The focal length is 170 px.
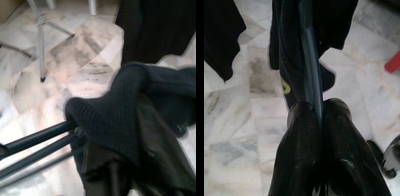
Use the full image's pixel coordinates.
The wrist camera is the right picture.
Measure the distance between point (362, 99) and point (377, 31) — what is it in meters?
0.484

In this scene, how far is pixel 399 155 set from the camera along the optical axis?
44.9 centimetres

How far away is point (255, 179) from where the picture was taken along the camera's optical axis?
0.792 metres

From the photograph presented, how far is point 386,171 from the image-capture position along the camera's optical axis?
2.277 feet

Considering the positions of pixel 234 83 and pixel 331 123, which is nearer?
pixel 331 123

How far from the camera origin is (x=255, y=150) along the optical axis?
2.741 ft

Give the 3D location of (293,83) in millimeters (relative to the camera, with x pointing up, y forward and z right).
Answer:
(11, 127, -7)

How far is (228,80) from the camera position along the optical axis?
0.983 metres

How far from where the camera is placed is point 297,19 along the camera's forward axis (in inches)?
3.99

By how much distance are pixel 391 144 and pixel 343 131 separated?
522mm

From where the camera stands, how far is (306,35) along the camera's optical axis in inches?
3.88

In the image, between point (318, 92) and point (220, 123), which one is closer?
point (318, 92)

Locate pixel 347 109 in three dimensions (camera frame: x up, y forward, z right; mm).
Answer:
(-5, 77, 21)

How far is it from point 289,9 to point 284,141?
79mm

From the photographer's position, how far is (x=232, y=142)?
0.858 metres

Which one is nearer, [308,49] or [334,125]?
[334,125]

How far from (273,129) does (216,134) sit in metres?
0.303
